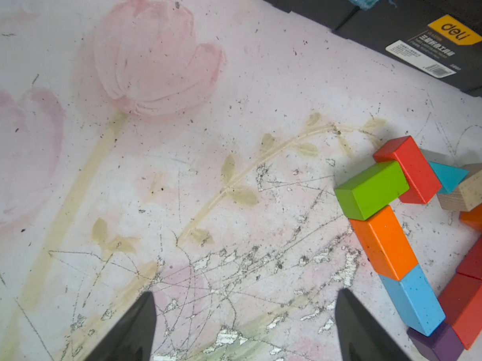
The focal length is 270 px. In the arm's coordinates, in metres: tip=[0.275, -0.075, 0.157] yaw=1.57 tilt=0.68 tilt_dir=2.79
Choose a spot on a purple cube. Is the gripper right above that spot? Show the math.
Purple cube: pixel (440, 346)
Going straight down, the gripper lands at: (202, 245)
Error right in the picture ~ 0.218 m
Error up in the picture ~ -0.089 m
Picture right, in the arm's axes = (cos(yaw), sin(yaw)) = (cos(1.57), sin(1.57)) = (0.001, 1.000)
Picture up, in the arm's axes = (-sin(yaw), cos(yaw)) = (-1.000, 0.001)
Move = error right * picture right + error up * picture up = 0.218 * (0.001, 1.000) + (-0.089) * (-1.000, 0.001) = (0.089, 0.218) m
New position = tip + move = (0.275, -0.075) + (0.089, 0.218) = (0.364, 0.143) m
Distance to move = sqrt(0.089**2 + 0.218**2) = 0.235 m
Lined up (within 0.02 m)? 0.235 >= 0.02, so no
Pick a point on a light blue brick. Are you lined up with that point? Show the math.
Light blue brick: pixel (419, 308)
Going straight down, the gripper lands at: (202, 245)
Error right in the picture ~ 0.199 m
Error up in the picture ~ -0.057 m
Picture right, in the arm's axes = (cos(yaw), sin(yaw)) = (cos(1.57), sin(1.57)) = (0.001, 1.000)
Picture up, in the arm's axes = (-sin(yaw), cos(yaw)) = (-1.000, 0.001)
Move = error right * picture right + error up * picture up = 0.199 * (0.001, 1.000) + (-0.057) * (-1.000, 0.001) = (0.057, 0.199) m
New position = tip + move = (0.275, -0.075) + (0.057, 0.199) = (0.332, 0.124) m
Distance to move = sqrt(0.057**2 + 0.199**2) = 0.207 m
Lined up (within 0.02 m)? 0.207 >= 0.02, so no
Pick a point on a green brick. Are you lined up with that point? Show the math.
Green brick: pixel (376, 186)
Going straight down, the gripper lands at: (202, 245)
Error right in the picture ~ 0.157 m
Error up in the picture ~ 0.048 m
Picture right, in the arm's axes = (cos(yaw), sin(yaw)) = (cos(1.57), sin(1.57)) = (0.001, 1.000)
Picture up, in the arm's axes = (-sin(yaw), cos(yaw)) = (-1.000, 0.001)
Move = error right * picture right + error up * picture up = 0.157 * (0.001, 1.000) + 0.048 * (-1.000, 0.001) = (-0.048, 0.157) m
New position = tip + move = (0.275, -0.075) + (-0.048, 0.157) = (0.227, 0.082) m
Distance to move = sqrt((-0.048)**2 + 0.157**2) = 0.164 m
Lined up (within 0.02 m)? 0.164 >= 0.02, so no
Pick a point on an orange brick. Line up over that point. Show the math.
Orange brick: pixel (379, 233)
Going straight down, the gripper lands at: (202, 245)
Error right in the picture ~ 0.158 m
Error up in the picture ~ 0.009 m
Picture right, in the arm's axes = (cos(yaw), sin(yaw)) = (cos(1.57), sin(1.57)) = (0.001, 1.000)
Picture up, in the arm's axes = (-sin(yaw), cos(yaw)) = (-1.000, 0.001)
Move = error right * picture right + error up * picture up = 0.158 * (0.001, 1.000) + 0.009 * (-1.000, 0.001) = (-0.009, 0.158) m
New position = tip + move = (0.275, -0.075) + (-0.009, 0.158) = (0.266, 0.083) m
Distance to move = sqrt((-0.009)**2 + 0.158**2) = 0.158 m
Already lined up (within 0.02 m)? 0.158 >= 0.02, so no
